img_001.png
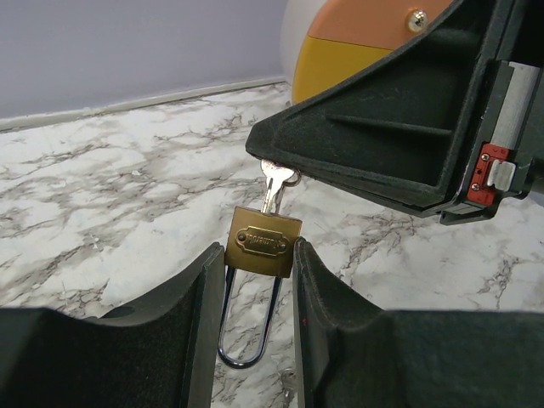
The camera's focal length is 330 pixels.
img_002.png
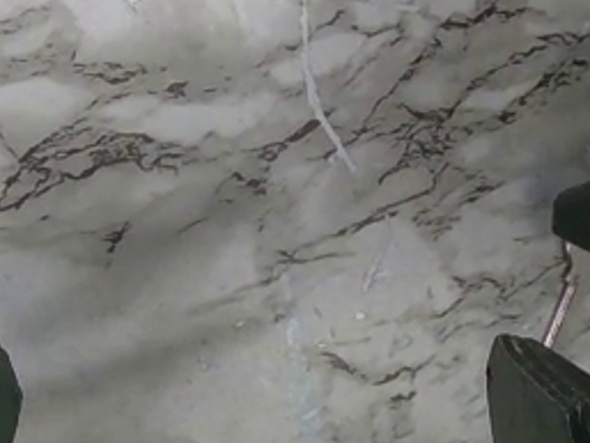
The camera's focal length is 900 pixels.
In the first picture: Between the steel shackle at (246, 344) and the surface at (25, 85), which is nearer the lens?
the steel shackle at (246, 344)
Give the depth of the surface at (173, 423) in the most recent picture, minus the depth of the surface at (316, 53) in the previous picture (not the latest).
-0.16 m
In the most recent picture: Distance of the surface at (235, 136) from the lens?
0.21 m
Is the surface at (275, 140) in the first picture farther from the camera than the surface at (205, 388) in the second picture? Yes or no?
no
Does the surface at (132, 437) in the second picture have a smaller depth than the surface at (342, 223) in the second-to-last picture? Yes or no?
yes
